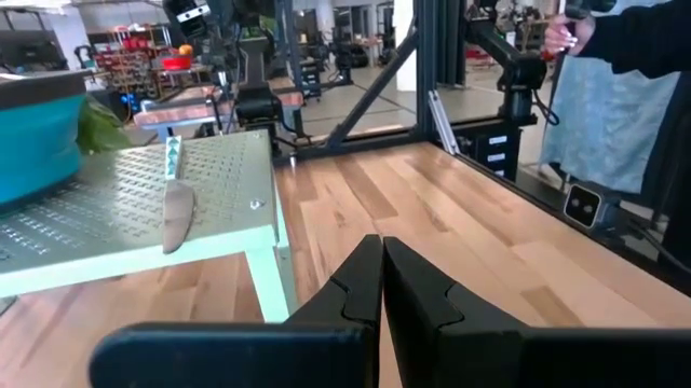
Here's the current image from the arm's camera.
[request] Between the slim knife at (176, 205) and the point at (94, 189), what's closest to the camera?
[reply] the slim knife at (176, 205)
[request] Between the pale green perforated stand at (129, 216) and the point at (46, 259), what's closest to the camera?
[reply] the point at (46, 259)
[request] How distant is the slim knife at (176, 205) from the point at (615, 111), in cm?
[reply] 288.6cm
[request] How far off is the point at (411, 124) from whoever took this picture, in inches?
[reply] 36.4in
